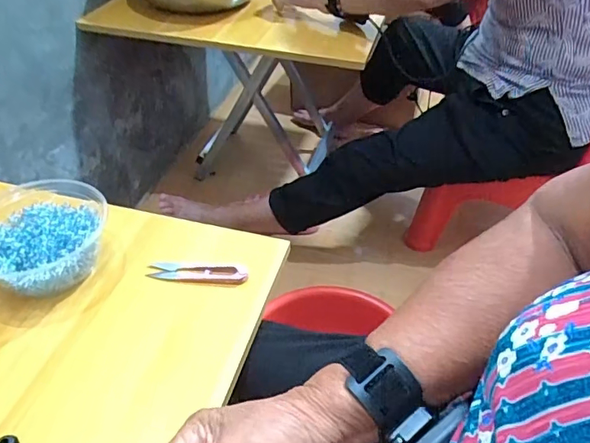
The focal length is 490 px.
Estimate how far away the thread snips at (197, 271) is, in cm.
50.7
